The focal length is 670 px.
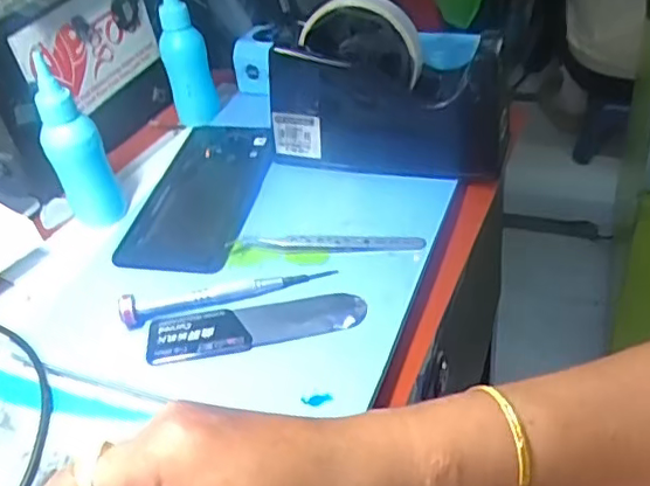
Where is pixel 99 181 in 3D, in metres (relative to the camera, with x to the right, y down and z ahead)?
(-0.149, -0.041, 0.447)

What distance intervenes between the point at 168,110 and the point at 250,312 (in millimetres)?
264

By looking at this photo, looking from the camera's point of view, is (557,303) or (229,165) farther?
(557,303)

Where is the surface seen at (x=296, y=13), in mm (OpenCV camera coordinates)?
(-36, -293, 858)

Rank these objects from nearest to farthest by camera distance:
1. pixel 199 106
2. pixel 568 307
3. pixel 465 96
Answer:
pixel 465 96, pixel 199 106, pixel 568 307

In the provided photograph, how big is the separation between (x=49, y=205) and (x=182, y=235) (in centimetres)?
12.2

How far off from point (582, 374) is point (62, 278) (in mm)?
312

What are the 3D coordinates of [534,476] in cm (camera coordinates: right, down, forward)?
(8.0, 8.9, 25.8)

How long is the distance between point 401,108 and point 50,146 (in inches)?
9.01

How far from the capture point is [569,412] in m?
0.267

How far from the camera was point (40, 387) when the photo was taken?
353mm

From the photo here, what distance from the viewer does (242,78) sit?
573mm

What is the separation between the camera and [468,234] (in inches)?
17.98

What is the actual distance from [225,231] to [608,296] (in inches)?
46.18

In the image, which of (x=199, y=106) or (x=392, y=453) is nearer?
(x=392, y=453)

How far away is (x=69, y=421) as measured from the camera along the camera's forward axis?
337 millimetres

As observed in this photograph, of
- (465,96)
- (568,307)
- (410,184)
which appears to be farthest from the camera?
(568,307)

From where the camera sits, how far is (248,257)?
0.414 metres

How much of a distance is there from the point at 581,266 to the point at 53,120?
52.98 inches

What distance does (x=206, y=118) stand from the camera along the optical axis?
1.829ft

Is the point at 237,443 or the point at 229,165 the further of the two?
the point at 229,165

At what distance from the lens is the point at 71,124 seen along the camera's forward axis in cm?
42.2

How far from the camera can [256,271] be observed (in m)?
0.408
